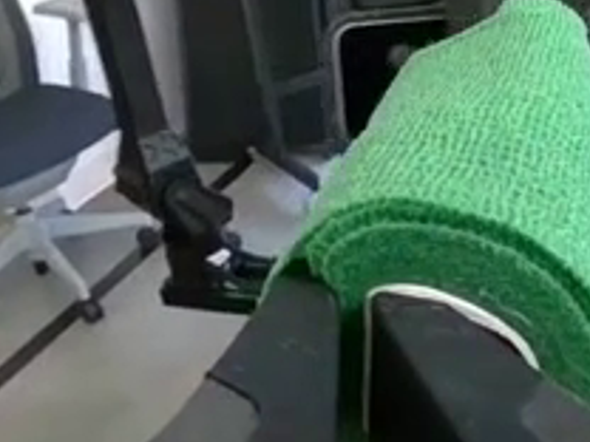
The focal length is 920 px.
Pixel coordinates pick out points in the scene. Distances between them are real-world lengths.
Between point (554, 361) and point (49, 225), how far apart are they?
8.959ft

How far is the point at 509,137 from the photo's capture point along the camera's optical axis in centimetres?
11.5

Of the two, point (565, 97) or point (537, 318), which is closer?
point (537, 318)

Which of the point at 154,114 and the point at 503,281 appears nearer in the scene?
the point at 503,281

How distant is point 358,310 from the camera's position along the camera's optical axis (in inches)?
3.84

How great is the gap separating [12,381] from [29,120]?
28.62 inches

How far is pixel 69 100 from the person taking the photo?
2592mm

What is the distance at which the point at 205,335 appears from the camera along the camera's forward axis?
2296 mm

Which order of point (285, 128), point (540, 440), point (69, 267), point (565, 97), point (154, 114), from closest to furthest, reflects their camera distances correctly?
point (540, 440) < point (565, 97) < point (154, 114) < point (69, 267) < point (285, 128)

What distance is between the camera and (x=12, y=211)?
2.725 meters

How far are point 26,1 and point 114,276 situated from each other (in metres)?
0.872

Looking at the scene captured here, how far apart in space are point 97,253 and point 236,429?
2765 mm

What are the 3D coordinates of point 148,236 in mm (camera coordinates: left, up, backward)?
(453, -45, -2836)

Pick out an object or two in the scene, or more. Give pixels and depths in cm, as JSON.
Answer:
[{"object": "roll", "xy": [483, 188], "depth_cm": 10.2}]

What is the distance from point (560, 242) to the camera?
0.098 metres

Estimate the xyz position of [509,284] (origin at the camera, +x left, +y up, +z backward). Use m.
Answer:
(-0.022, -0.006, -0.096)

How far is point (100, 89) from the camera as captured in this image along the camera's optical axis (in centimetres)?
276.5

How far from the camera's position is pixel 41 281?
2.678 meters
